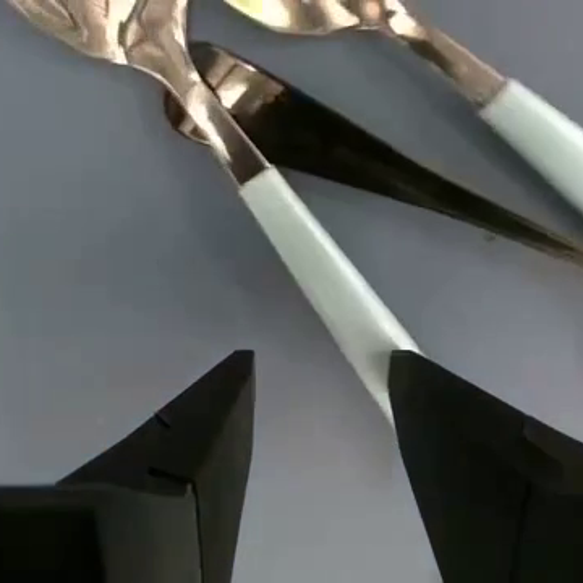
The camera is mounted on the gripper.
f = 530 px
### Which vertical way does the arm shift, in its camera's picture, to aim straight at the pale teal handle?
up

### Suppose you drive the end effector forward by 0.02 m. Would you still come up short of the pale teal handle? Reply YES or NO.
NO

